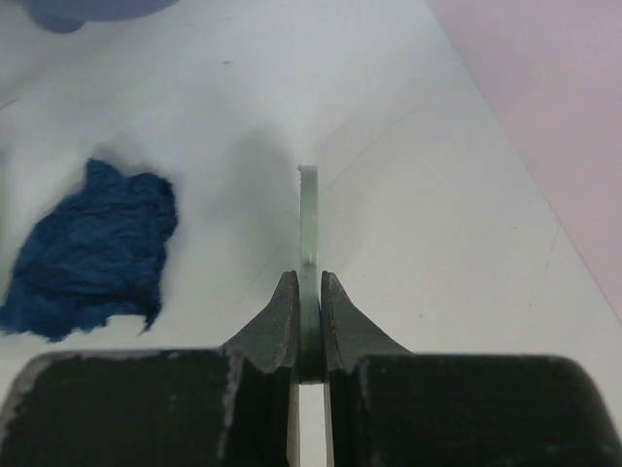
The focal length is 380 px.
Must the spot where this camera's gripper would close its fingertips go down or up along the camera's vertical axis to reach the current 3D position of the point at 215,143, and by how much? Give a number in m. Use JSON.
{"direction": "up", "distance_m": 0.089}

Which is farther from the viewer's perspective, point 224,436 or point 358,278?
point 358,278

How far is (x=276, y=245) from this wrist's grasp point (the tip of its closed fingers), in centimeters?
16.7

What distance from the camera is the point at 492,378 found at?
3.3 centimetres

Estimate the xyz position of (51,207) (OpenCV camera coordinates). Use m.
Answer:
(-0.176, -0.019, 0.250)

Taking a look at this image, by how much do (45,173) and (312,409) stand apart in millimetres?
250

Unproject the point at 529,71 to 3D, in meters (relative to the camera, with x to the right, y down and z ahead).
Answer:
(0.213, -0.164, 0.374)

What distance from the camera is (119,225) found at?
10.19 inches

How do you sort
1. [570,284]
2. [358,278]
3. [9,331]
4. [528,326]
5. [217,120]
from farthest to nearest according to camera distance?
1. [570,284]
2. [528,326]
3. [358,278]
4. [217,120]
5. [9,331]

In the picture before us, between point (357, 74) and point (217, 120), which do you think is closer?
point (217, 120)

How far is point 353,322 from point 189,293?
0.22 metres

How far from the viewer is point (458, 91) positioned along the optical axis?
41.1 cm

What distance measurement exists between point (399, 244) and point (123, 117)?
0.841 feet

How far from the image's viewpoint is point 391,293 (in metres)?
0.36

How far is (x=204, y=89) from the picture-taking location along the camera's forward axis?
0.30 m

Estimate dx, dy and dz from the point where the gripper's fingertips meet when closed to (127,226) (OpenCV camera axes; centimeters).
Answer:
(-12.8, -2.4, 11.2)

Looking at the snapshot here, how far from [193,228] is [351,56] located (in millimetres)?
217

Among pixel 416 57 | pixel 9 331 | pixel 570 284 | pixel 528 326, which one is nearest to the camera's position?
pixel 9 331

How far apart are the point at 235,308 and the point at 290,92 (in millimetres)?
187

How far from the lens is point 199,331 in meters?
0.28

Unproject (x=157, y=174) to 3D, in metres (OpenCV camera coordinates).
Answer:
(-0.116, -0.045, 0.279)

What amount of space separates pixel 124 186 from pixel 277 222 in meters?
0.12

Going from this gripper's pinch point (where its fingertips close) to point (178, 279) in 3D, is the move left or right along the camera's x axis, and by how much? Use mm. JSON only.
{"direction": "left", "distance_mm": 100}

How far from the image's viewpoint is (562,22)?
12.97 inches

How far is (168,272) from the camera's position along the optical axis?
278 mm

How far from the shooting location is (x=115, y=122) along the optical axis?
10.60 inches

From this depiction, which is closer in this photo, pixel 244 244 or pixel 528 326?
pixel 244 244
